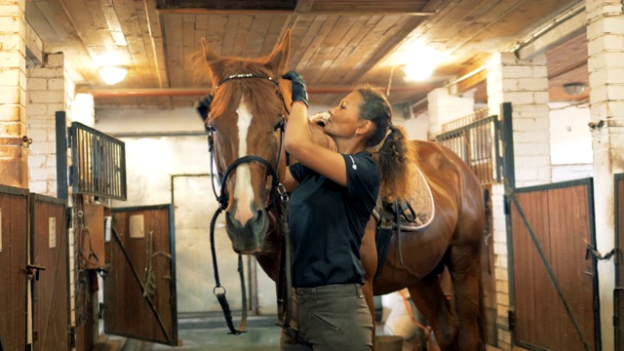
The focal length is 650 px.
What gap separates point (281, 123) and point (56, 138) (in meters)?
3.58

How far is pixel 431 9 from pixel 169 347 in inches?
171

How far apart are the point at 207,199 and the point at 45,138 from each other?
10.5 feet

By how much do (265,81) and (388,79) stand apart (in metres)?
5.04

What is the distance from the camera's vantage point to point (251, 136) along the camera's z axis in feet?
6.92

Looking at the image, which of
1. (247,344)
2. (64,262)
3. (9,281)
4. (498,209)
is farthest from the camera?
(247,344)

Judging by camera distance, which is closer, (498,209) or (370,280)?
(370,280)

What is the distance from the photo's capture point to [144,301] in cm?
627

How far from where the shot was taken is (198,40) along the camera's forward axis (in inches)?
208

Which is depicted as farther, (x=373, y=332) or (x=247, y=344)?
(x=247, y=344)

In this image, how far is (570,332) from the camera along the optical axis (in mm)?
4566

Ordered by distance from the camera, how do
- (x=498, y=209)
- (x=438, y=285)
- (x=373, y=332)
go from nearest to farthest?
1. (x=373, y=332)
2. (x=438, y=285)
3. (x=498, y=209)

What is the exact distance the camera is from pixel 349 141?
2211mm

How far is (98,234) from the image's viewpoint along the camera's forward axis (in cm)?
561

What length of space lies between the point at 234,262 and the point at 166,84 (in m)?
2.55

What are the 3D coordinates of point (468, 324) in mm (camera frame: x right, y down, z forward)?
(874, 830, 3645)

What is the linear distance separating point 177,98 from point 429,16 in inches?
155

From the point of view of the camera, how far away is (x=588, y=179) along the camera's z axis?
168 inches

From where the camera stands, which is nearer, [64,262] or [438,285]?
[438,285]

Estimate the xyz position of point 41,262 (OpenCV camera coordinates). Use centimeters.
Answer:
(-163, 53, 393)

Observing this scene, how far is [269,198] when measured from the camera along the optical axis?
7.07 ft

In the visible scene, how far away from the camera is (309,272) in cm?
197

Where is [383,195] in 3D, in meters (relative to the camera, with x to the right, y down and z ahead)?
(0.30, 0.08, 2.71)
